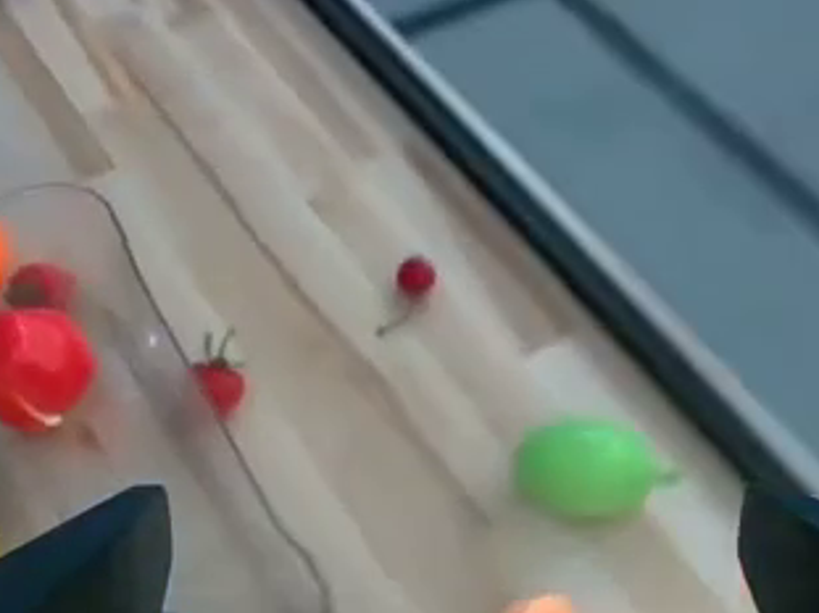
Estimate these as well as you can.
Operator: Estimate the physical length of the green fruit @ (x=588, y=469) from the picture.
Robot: 72 mm.
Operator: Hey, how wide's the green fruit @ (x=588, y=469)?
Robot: 50 mm.
